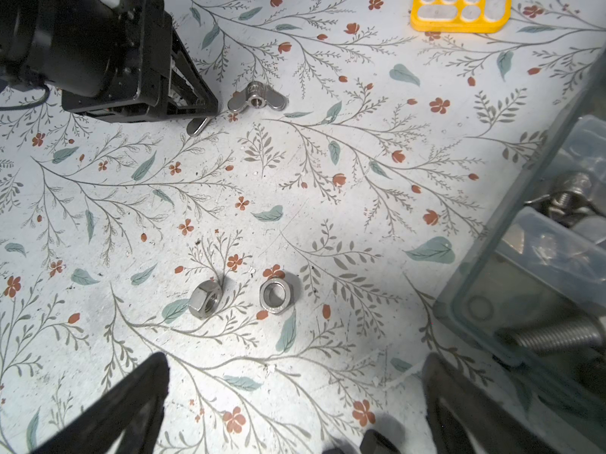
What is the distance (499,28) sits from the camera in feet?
0.780

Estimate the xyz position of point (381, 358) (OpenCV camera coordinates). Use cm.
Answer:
(5.3, 8.4, 17.7)

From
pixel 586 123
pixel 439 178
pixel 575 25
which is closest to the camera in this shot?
pixel 586 123

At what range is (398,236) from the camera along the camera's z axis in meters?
0.200

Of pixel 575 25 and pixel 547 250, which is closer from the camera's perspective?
pixel 547 250

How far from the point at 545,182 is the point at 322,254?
165 mm

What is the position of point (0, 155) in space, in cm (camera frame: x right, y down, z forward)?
(-36.3, -8.1, 29.3)

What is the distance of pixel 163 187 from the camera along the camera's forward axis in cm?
24.5

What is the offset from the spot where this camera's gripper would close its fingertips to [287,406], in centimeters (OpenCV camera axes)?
(-0.7, 6.6, 8.1)

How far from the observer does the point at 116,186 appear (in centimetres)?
25.3

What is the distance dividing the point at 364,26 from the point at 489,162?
184 millimetres

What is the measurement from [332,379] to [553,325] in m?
0.137

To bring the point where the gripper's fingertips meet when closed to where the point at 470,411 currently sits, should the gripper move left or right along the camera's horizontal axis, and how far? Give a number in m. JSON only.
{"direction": "right", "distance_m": 0.052}

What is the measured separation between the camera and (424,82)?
0.238m

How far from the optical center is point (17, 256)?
0.246m

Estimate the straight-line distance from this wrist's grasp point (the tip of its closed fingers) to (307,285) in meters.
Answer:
0.104

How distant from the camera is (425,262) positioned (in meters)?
0.192

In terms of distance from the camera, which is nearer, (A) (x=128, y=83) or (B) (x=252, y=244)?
(A) (x=128, y=83)

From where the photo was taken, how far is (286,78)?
0.864 feet

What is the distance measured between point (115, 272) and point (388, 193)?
24.7cm

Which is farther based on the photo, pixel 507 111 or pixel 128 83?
pixel 507 111

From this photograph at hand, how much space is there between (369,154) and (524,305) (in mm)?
148

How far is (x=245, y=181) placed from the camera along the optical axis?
0.766 ft

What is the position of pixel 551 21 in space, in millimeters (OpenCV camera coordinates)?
(228, -176, 237)

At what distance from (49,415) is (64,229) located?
0.151m

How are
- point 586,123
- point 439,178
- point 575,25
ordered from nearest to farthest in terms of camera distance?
point 586,123 → point 439,178 → point 575,25

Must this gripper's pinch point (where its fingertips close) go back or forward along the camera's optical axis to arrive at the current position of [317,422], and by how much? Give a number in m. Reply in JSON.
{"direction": "forward", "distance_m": 0.076}
